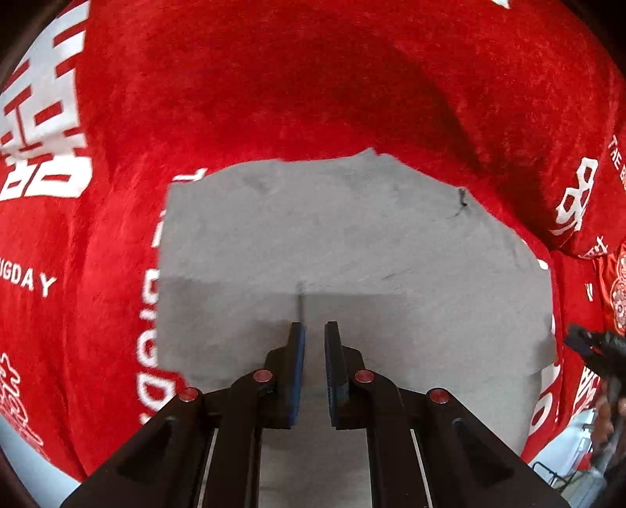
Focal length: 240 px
Operator: Estimate the camera's range to the grey knitted garment near (352, 250). Use centimetres.
Robot: ~18.2 centimeters
Operator: Camera distance of the red plush blanket near (313, 97), in centimetres?
Robot: ~17.7 centimeters
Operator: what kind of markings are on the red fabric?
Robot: white lettering and characters
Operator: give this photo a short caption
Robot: robot gripper above grey cloth on red fabric
Operator: Estimate the true distance between the red plush blanket near (313, 97) and the grey knitted garment near (352, 250). Use centimetres.
Robot: ~14.1 centimeters
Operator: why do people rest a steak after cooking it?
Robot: resting helps the meat hold on to its juices when you cut it.
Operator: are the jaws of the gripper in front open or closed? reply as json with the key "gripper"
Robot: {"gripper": "open"}
Operator: Next: point (135, 316) or point (519, 285), which is closer to the camera?
Robot: point (135, 316)
